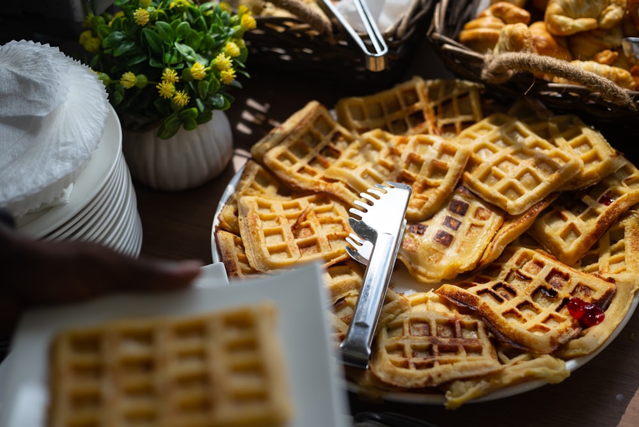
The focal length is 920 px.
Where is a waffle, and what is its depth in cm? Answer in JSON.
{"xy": [529, 298], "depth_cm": 89.2}
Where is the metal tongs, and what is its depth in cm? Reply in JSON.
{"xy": [377, 260], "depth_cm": 87.6}
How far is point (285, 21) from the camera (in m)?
1.073
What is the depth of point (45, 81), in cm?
79.7
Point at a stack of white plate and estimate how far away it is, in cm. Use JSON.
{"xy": [95, 203], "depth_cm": 83.0}
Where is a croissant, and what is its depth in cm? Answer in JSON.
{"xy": [549, 42], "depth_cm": 102.9}
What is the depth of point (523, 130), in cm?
100.9
